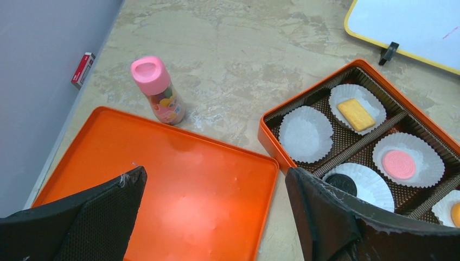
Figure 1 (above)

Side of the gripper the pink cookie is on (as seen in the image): right
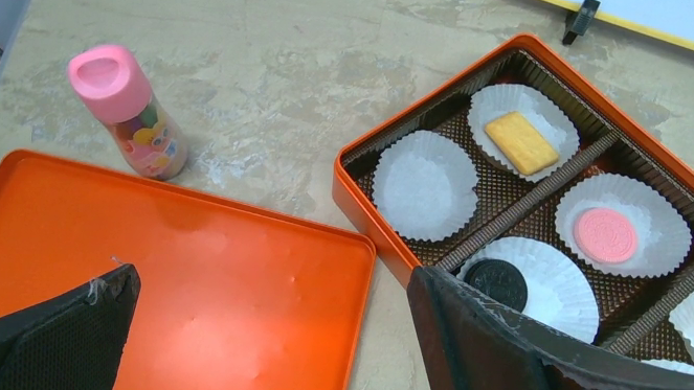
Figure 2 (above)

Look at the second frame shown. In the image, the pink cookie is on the right.
